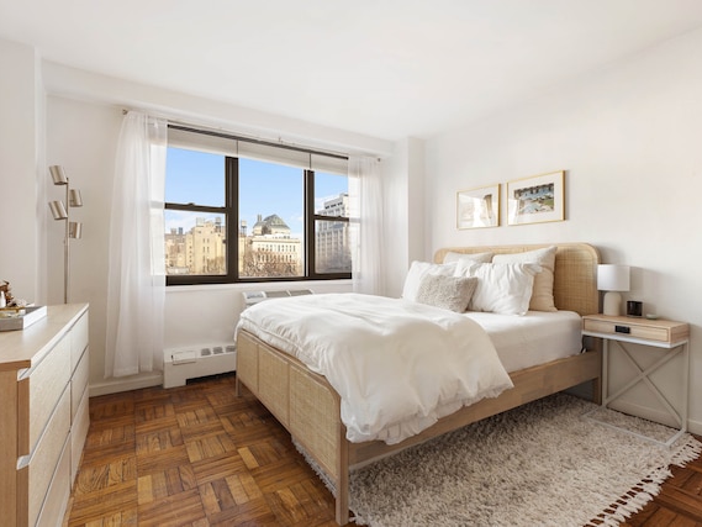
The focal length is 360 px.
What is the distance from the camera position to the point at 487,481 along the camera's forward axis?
5.60 ft

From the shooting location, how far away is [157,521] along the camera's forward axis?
1517 mm

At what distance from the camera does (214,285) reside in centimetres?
355

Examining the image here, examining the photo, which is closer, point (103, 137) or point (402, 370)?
point (402, 370)

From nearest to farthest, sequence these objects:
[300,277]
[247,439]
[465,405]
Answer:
[465,405], [247,439], [300,277]

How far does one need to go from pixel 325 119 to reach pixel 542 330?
2.78m

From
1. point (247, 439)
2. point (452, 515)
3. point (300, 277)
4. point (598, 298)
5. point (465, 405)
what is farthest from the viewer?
point (300, 277)

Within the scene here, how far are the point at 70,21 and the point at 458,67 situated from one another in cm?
254

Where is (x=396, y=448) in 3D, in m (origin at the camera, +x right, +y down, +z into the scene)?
(0.22, 0.87, 1.67)

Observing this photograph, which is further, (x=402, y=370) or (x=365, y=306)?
(x=365, y=306)

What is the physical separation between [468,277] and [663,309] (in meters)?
1.27

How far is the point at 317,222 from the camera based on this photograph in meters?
4.31

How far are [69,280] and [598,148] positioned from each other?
426cm

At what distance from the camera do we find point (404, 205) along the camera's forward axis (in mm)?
4196

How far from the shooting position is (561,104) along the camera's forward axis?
292 cm

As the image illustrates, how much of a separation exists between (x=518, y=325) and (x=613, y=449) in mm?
838

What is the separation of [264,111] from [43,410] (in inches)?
118

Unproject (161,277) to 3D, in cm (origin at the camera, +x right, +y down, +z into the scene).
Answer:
(-164, 12, 315)

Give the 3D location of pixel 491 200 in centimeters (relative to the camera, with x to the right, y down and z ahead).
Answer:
(138, -61, 346)

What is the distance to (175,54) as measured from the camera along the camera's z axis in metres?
2.55

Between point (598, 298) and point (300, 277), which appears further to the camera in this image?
point (300, 277)

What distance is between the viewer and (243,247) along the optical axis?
3.85 metres

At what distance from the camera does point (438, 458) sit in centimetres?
190
